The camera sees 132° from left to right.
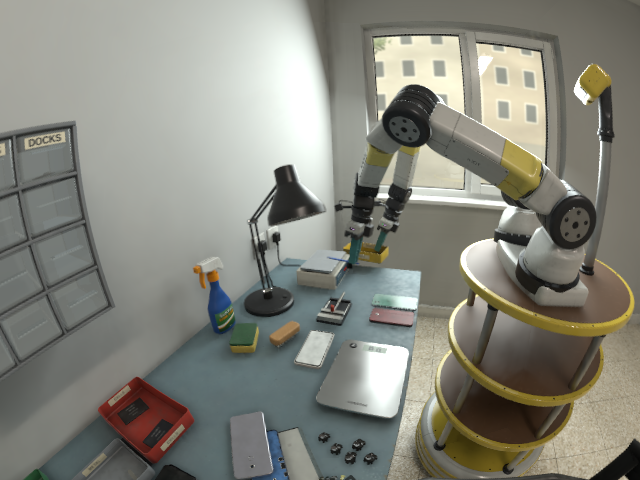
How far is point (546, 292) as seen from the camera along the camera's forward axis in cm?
44.0

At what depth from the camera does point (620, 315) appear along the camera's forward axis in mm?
344

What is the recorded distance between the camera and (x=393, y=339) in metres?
0.690

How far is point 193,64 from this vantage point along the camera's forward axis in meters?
0.623

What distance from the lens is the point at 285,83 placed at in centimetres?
111.9

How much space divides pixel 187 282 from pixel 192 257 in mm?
73

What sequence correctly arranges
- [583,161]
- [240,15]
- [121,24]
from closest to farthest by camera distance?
1. [121,24]
2. [240,15]
3. [583,161]

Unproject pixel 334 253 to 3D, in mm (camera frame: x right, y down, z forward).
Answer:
(58, 54, 1099)

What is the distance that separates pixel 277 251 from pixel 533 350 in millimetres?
1022

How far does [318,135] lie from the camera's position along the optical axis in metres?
1.537

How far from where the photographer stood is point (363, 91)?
5.161 feet

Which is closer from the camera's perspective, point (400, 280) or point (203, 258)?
point (203, 258)

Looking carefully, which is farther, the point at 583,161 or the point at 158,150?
the point at 583,161

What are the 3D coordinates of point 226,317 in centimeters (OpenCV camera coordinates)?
(-26.6, 22.1, 73.8)

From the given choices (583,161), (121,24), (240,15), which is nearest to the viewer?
(121,24)

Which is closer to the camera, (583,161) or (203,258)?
(203,258)

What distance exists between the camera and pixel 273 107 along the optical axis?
1056 millimetres

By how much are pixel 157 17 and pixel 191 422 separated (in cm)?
95.2

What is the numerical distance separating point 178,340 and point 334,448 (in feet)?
1.708

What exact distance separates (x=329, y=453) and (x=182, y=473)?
268mm

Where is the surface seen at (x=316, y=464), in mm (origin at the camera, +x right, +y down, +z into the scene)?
(-6, 386, 368)

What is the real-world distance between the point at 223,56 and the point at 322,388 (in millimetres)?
984

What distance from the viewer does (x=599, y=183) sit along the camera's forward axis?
469 millimetres
